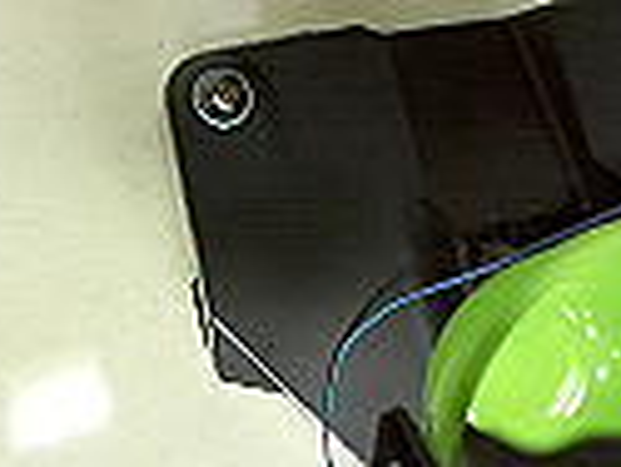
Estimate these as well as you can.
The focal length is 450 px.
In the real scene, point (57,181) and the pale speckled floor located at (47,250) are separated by 11 centimeters, point to point.
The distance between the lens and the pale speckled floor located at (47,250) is 70 centimeters.
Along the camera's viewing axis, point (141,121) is 71 centimeters out.
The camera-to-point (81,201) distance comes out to 70 centimeters.
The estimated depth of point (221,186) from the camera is 42 centimeters.
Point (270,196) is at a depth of 42 centimeters.
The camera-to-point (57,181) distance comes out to 70 centimeters.
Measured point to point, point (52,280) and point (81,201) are 13 centimeters apart.
